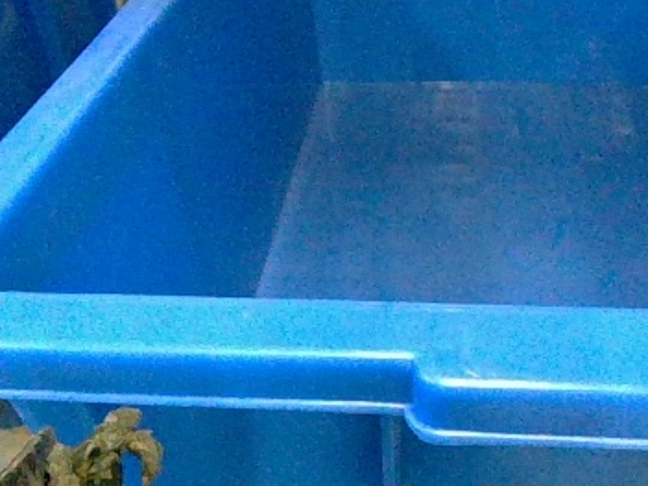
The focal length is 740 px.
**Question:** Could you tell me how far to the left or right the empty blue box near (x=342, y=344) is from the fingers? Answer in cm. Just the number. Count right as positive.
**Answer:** -1.4

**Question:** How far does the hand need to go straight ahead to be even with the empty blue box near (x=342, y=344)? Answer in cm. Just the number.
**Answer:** 3.4

